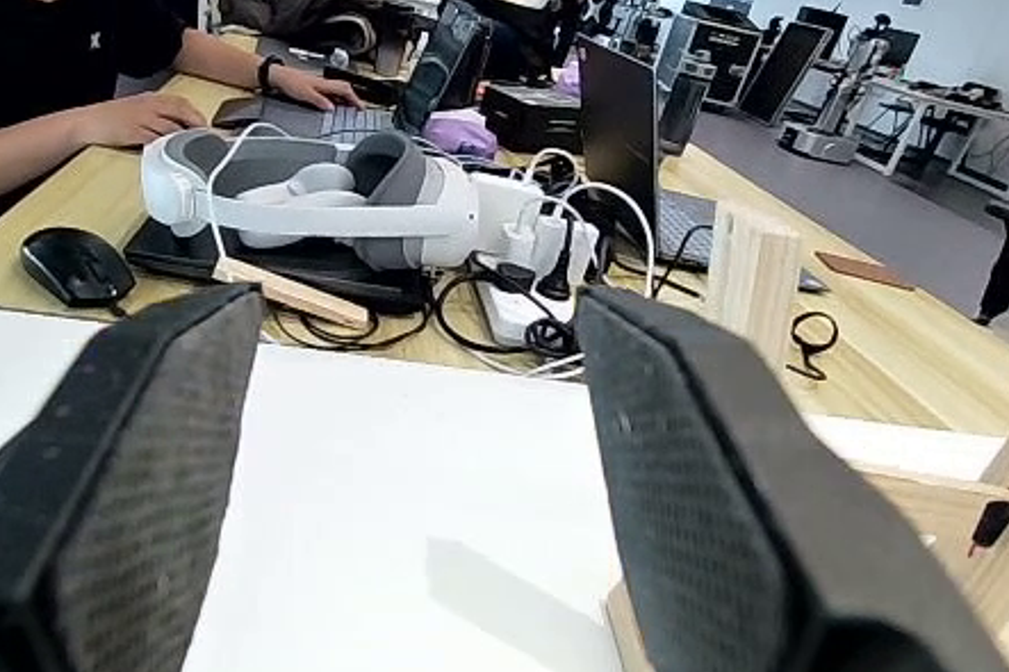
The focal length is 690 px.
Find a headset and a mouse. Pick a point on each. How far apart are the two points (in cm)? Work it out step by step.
Headset: pixel (408, 208), depth ≈ 58.4 cm
Mouse: pixel (74, 265), depth ≈ 53.3 cm
Gap across the image ≈ 26.2 cm
Depth gap = 58.4 - 53.3 = 5.1 cm
Total distance = √(gap across the image² + depth gap²) = √(26.2² + 5.1²) = 26.7 cm
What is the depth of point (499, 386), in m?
0.541
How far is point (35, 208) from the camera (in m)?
0.658
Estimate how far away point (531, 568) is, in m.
0.382
